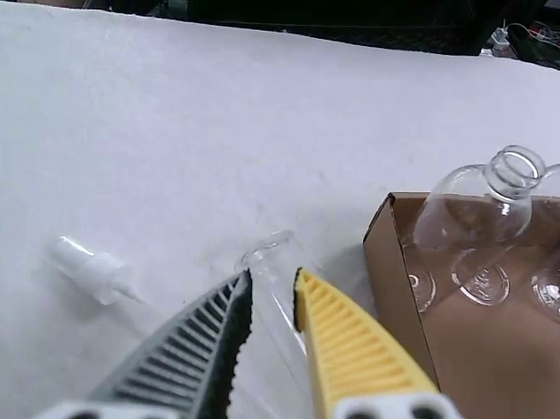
**Identify the one closer to the camera: the point at (42, 184) or the point at (406, 141).**
The point at (42, 184)

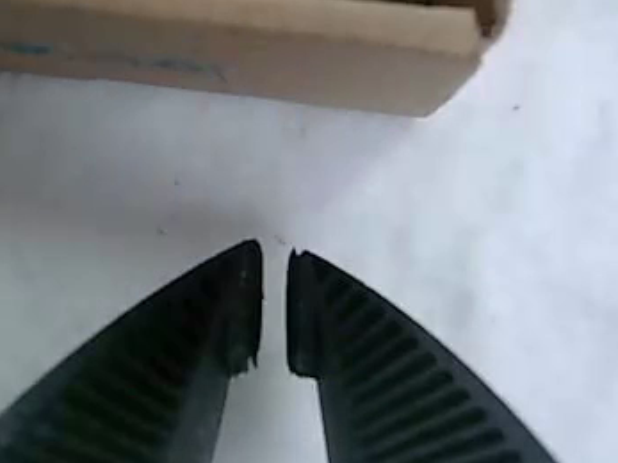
**Identify the one closer to the camera: the point at (405, 29) or the point at (241, 228).**
The point at (405, 29)

